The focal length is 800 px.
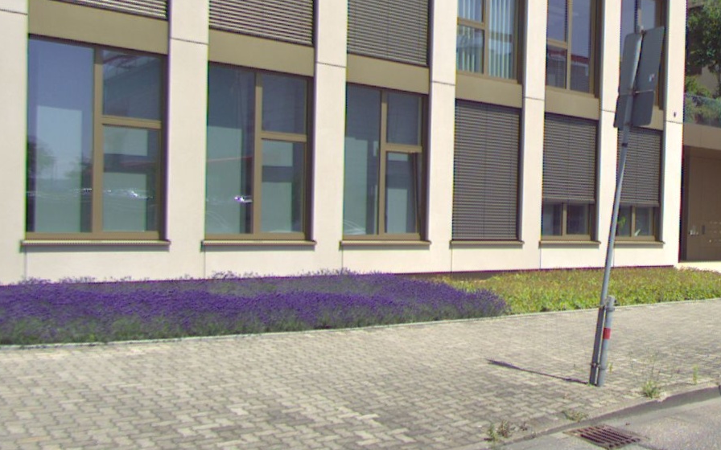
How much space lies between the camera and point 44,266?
12863 millimetres

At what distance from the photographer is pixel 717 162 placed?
95.4 ft

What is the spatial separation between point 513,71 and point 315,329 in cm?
988

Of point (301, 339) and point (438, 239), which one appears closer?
point (301, 339)

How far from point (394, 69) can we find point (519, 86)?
3.44 metres

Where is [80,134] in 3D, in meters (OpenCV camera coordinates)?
(-4.40, -1.39, 13.63)

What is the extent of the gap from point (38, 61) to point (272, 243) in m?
4.59

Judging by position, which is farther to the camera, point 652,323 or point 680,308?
point 680,308

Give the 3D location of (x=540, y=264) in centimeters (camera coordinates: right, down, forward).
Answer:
(423, 90, 1840)

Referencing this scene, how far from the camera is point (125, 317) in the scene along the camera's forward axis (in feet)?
31.3

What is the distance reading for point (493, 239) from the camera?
17.9 meters

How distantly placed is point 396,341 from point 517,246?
8.82 meters

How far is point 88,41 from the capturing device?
13237 millimetres

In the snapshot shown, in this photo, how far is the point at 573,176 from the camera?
62.8 ft

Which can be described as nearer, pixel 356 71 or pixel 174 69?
pixel 174 69

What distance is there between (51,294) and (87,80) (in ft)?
14.0

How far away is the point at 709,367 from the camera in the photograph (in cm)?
821

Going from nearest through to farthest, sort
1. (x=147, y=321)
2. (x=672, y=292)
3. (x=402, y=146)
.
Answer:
(x=147, y=321) → (x=672, y=292) → (x=402, y=146)

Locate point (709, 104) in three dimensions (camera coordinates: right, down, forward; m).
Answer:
(12.18, -4.07, 26.59)

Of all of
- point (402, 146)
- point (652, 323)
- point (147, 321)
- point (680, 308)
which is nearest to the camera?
point (147, 321)

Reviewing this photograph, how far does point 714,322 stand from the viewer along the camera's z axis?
12.0 metres

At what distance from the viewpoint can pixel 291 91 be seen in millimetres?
15577

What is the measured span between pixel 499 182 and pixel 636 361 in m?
9.60
